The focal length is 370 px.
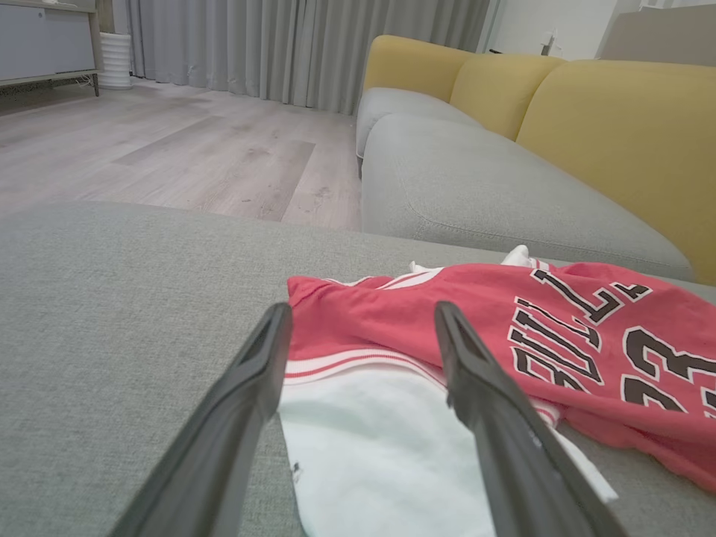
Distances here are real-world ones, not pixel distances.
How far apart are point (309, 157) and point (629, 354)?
74.72 inches

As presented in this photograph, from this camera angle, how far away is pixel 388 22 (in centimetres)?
312.5

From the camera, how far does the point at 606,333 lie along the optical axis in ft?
0.82

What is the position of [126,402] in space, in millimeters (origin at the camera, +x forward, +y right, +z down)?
(170, -110, 64)

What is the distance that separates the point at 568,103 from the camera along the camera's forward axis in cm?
121.5

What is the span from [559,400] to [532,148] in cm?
144.0

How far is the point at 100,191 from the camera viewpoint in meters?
1.22

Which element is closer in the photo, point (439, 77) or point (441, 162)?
point (441, 162)

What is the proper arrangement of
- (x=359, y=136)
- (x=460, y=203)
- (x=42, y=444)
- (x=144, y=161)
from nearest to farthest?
(x=42, y=444) < (x=460, y=203) < (x=144, y=161) < (x=359, y=136)

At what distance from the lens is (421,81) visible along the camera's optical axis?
255.1 cm

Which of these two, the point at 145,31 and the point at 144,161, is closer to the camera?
the point at 144,161

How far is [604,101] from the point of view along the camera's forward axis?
1043mm

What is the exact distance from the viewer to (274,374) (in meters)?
0.08

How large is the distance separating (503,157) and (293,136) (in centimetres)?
167.8

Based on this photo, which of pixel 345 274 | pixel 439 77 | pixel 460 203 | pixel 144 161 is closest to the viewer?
pixel 345 274

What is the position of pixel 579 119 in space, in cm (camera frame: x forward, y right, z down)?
(113.8, 69.3, -46.6)

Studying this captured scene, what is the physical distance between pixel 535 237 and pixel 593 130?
71.1cm

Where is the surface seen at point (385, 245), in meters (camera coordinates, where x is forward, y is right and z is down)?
(0.374, 0.028, -0.024)

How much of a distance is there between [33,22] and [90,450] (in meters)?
2.57

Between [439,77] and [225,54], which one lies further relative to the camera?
[225,54]

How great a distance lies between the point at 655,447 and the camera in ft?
0.58

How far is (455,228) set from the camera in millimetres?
586

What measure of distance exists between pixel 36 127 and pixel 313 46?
89.51 inches
